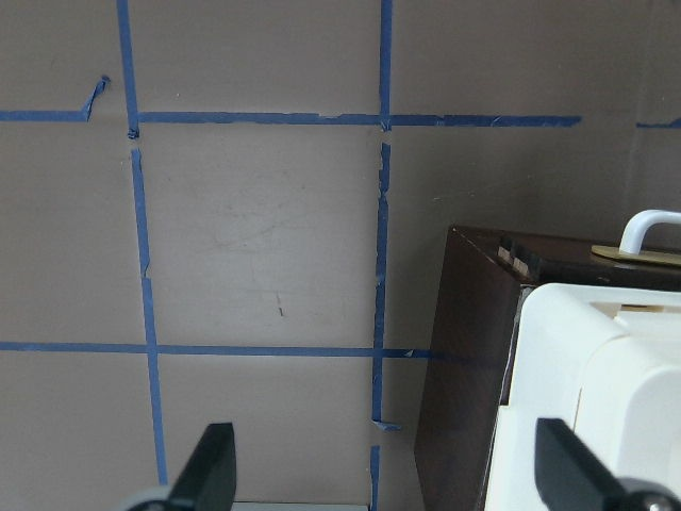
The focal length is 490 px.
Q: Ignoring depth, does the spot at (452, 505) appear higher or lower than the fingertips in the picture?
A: lower
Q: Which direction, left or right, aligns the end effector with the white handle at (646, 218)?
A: right
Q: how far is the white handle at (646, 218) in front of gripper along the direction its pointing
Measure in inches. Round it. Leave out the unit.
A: 7
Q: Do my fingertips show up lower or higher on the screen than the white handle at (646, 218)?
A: lower
